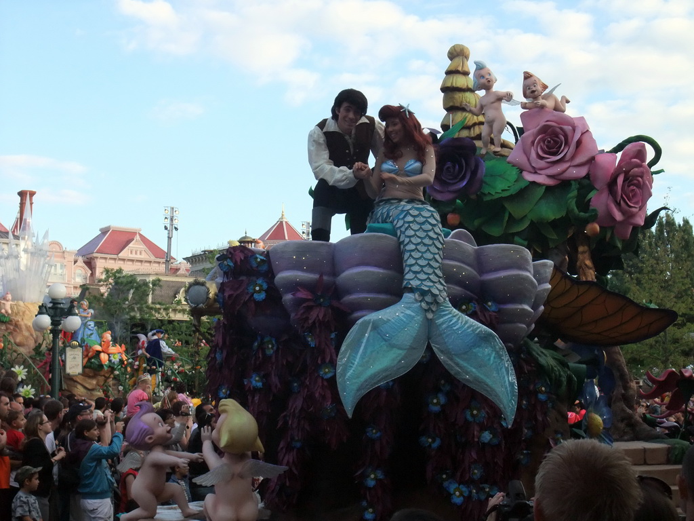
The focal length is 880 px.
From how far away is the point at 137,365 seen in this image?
2031 cm

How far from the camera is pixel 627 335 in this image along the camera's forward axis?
28.6 ft

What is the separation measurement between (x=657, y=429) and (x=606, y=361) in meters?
0.93

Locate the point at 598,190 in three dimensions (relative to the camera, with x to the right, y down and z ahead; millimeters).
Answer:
(2916, -807, 10172)

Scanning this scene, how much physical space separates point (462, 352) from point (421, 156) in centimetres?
152

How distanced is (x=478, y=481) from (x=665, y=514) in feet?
12.4

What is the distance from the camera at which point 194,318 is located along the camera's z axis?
782 cm

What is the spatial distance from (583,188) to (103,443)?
20.3 feet

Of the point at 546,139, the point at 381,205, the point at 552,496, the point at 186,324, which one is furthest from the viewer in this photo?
the point at 186,324

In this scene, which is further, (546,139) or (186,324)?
(186,324)

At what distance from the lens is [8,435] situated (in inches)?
279

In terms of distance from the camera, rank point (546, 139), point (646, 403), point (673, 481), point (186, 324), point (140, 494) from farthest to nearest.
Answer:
point (186, 324)
point (646, 403)
point (546, 139)
point (673, 481)
point (140, 494)

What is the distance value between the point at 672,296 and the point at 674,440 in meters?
13.7

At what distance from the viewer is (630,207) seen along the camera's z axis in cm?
1014

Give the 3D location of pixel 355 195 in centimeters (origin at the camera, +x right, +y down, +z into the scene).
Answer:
(7, -51, 688)

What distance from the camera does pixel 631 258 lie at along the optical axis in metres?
29.6

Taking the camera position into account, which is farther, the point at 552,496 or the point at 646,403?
the point at 646,403

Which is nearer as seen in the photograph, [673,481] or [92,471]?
[92,471]

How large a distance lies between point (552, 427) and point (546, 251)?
3.47 meters

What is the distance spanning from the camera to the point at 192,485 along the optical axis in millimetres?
7797

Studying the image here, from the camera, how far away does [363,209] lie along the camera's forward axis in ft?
23.0

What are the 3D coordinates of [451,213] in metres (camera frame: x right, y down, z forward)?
(1.24, -0.56, 10.37)

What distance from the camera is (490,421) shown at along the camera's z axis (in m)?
6.18
